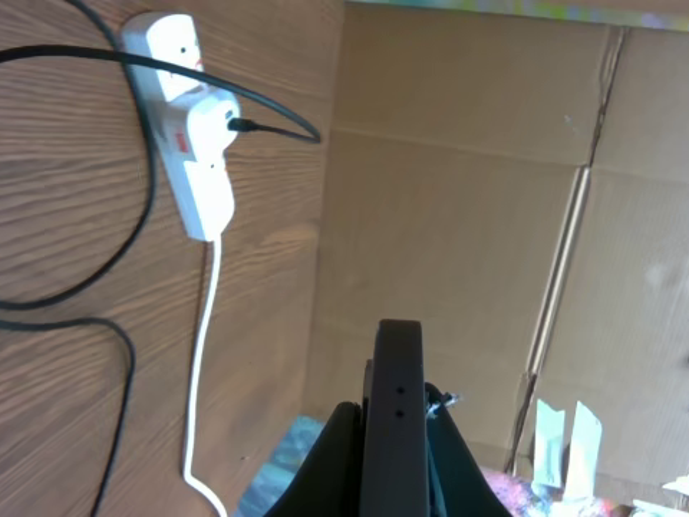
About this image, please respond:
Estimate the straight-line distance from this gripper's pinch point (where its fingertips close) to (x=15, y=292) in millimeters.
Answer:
303

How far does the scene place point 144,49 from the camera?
350mm

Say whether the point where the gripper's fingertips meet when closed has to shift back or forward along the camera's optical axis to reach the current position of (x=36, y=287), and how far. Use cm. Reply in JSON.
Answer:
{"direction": "forward", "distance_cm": 22.8}

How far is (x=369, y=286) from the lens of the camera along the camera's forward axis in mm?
899

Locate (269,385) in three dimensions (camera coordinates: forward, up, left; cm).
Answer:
(78.2, -21.1, 12.4)

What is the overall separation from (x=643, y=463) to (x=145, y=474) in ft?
2.759

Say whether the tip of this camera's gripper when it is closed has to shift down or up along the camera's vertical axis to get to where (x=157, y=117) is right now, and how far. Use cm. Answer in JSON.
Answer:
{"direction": "up", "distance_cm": 14.8}

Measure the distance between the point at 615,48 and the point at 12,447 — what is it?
87.5 cm

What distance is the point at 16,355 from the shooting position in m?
0.318

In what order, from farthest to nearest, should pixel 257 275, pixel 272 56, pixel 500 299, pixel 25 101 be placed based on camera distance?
pixel 500 299
pixel 257 275
pixel 272 56
pixel 25 101

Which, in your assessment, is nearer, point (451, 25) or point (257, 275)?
point (257, 275)

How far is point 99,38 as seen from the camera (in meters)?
0.333

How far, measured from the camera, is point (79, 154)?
1.101 feet

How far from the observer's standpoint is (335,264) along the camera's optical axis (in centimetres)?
90.7

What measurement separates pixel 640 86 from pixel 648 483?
0.704 metres

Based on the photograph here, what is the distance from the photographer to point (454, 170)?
2.657ft

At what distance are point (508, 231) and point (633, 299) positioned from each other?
0.239 m

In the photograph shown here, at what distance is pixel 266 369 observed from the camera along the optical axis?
76.2 centimetres

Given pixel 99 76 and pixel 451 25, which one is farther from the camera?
pixel 451 25

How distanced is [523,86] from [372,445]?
0.800m

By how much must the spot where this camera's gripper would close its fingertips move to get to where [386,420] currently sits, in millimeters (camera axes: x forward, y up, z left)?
(-16, 7, -3)

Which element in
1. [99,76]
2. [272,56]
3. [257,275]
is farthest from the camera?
[257,275]

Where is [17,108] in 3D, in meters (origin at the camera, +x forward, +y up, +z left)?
(0.287, 0.090, 0.195)

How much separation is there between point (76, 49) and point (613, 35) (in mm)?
736

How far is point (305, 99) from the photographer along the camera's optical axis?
70.8 centimetres

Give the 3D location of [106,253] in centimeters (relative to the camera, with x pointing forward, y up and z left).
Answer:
(37.8, 0.4, 18.8)
